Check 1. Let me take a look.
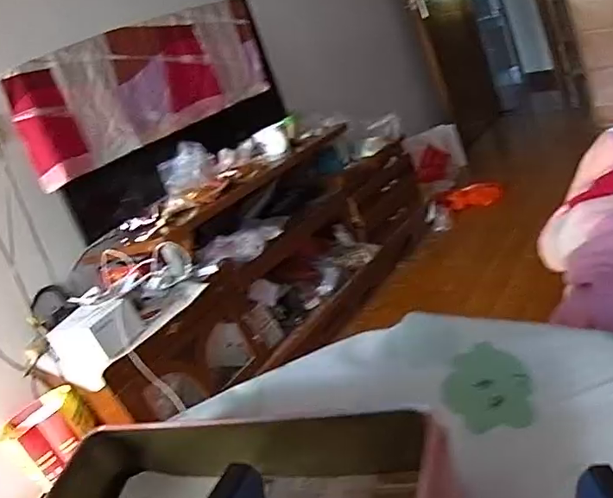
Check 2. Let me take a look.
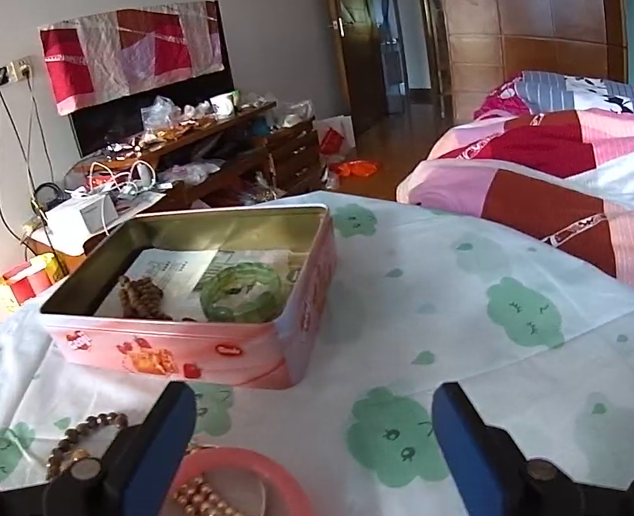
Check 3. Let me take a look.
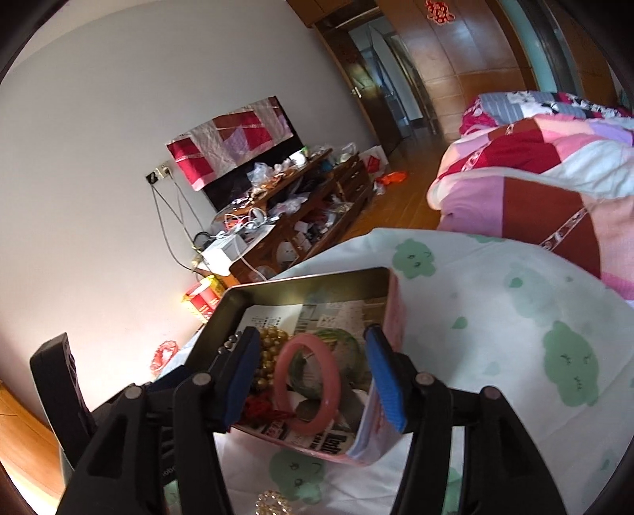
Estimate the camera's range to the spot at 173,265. Around 1.30 m.
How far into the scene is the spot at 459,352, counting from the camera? Maybe 0.14 m.
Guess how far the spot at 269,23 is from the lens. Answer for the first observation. I'd say 2.07 m.
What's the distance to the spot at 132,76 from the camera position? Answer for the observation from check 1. Looks like 1.44 m.
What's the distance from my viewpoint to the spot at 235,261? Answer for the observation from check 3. Estimated at 1.08 m.
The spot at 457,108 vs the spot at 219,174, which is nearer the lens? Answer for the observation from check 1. That would be the spot at 219,174.
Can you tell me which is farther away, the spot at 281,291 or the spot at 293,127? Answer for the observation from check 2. The spot at 293,127 is farther.
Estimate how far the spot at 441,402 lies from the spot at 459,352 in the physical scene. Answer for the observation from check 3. Straight line: 0.11 m.
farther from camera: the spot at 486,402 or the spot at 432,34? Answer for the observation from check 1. The spot at 432,34.
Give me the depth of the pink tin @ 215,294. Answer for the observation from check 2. About 0.29 m from the camera.
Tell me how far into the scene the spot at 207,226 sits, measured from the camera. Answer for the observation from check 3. It's roughly 1.42 m from the lens.
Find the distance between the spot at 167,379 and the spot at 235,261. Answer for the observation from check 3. Best guess: 0.93 m.
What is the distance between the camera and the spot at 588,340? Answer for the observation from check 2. 0.20 m, roughly.
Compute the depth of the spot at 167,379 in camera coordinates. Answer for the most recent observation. Its depth is about 0.19 m.
